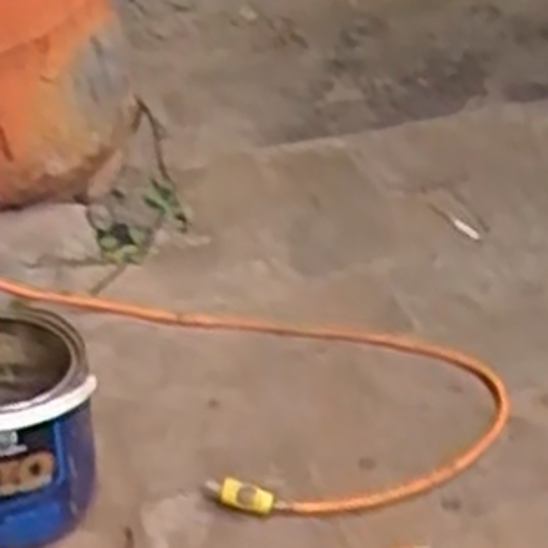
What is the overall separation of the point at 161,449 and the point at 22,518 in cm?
17.1

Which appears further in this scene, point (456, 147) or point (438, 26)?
point (438, 26)

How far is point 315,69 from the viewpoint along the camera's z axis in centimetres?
167.0

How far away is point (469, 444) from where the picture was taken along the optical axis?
3.659ft

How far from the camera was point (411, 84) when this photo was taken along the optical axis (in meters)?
1.66

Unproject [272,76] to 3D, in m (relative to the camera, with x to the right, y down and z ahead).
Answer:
(-0.002, -0.270, 1.652)

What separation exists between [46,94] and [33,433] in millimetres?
470

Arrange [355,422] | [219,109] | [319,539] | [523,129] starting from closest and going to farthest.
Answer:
[319,539] → [355,422] → [523,129] → [219,109]

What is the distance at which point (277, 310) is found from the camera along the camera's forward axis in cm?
127.6

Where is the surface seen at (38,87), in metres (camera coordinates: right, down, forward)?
(-0.256, -0.203, 1.300)

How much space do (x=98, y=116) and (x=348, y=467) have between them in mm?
508

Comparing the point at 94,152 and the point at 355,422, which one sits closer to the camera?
the point at 355,422

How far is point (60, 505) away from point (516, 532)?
1.240ft

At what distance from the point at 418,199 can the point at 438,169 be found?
0.06 meters

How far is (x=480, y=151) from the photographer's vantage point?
1478 mm

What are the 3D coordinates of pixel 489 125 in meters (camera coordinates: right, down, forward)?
(0.270, -0.187, 1.540)

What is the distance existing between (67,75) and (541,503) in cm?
65.9

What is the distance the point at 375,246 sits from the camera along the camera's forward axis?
4.528ft

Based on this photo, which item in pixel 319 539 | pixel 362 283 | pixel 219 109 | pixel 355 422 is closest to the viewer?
pixel 319 539

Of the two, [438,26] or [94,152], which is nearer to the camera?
[94,152]

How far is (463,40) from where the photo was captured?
5.662 feet

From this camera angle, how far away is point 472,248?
1.36 metres

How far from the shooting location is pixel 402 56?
1694 millimetres
